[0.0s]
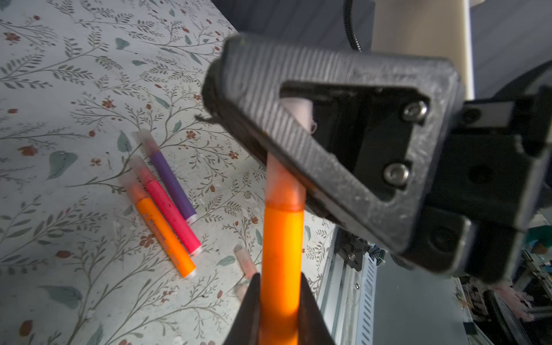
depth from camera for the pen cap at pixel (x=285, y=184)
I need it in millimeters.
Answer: 66 mm from the camera.
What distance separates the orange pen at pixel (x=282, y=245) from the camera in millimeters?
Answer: It's 67 mm away.
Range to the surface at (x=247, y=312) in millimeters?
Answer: About 66 mm from the camera.
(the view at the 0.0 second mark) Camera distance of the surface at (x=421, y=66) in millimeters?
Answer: 65 mm, roughly.
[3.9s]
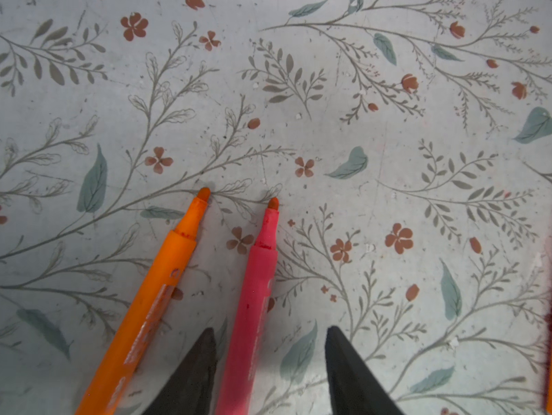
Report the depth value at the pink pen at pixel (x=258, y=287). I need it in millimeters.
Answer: I'd estimate 115 mm.
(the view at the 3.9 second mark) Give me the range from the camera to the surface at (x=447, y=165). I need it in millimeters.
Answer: Estimated at 147 mm.
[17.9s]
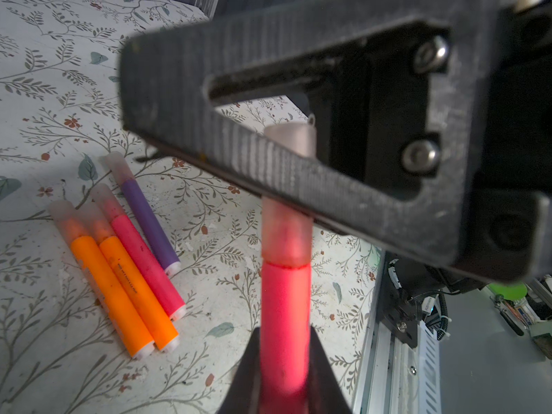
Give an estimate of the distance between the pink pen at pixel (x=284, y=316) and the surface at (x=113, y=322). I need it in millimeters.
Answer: ~167 mm
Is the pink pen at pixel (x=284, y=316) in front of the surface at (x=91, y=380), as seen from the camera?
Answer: Yes.
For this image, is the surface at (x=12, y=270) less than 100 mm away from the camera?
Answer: No.
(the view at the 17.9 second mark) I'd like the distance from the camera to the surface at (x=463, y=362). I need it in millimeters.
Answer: Depth: 368 mm.
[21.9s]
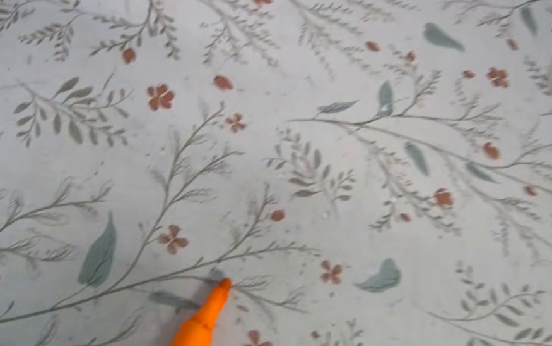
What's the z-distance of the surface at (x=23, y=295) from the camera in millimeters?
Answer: 169 mm.
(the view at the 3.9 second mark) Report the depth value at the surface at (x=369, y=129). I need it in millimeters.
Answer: 145 mm, roughly.
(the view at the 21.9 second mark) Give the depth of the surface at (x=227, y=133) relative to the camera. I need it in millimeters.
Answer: 241 mm or so.
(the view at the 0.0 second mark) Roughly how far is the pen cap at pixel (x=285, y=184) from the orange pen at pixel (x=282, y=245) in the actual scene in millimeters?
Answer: Close to 19 mm.
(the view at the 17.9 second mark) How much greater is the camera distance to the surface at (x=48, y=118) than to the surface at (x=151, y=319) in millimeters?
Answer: 60 mm farther.
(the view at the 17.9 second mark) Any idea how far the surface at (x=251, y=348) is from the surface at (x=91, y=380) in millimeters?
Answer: approx 151 mm
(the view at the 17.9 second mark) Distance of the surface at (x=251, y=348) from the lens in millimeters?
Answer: 74 mm, roughly.
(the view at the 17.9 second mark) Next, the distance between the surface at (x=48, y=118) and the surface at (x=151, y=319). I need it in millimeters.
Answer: Around 218 mm, point to point.
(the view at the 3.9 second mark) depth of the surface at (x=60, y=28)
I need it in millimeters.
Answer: The depth is 132 mm.
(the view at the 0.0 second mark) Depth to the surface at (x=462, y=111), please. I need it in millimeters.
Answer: That's 77 mm.
